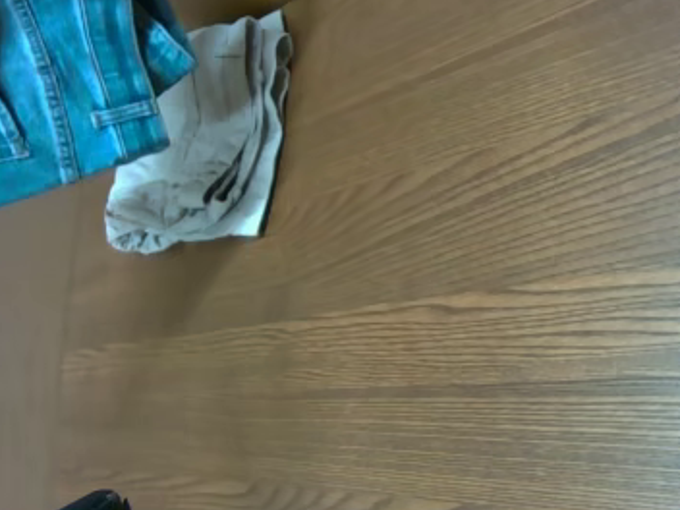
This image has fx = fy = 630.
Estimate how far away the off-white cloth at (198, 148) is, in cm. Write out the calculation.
Real size ≈ 25.3 cm
Edge pixels: (180, 240), (224, 25)
Size in pixels = √((224 − 180)² + (240 − 25)²) = 219 px
Distance = focal length × real size / size in pixels = 630 × 25.3 / 219 = 72.8 cm
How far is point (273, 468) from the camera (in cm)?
61.4
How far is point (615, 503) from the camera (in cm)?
40.9
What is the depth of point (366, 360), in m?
0.563
